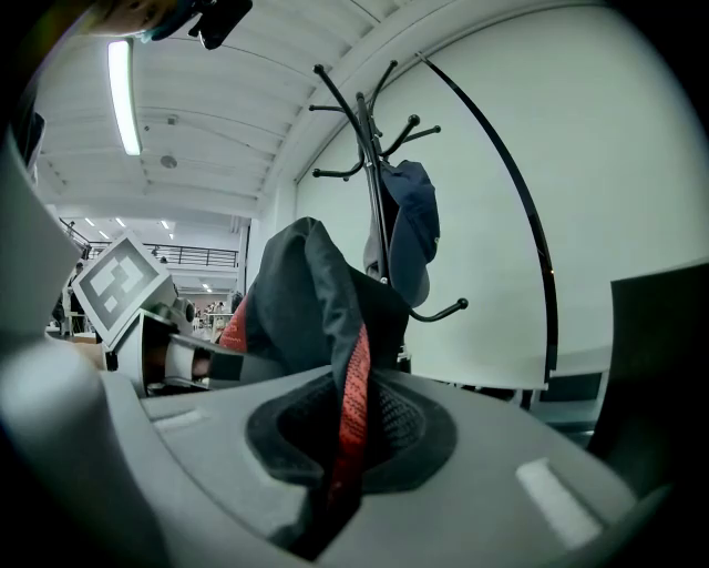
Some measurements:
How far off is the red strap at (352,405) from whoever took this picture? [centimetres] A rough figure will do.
8 cm

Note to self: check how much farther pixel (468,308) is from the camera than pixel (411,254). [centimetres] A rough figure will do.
27 cm

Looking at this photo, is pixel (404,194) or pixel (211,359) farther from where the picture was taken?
pixel (404,194)

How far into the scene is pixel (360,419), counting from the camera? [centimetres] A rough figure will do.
7 cm

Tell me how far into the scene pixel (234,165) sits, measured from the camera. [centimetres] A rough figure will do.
165 cm

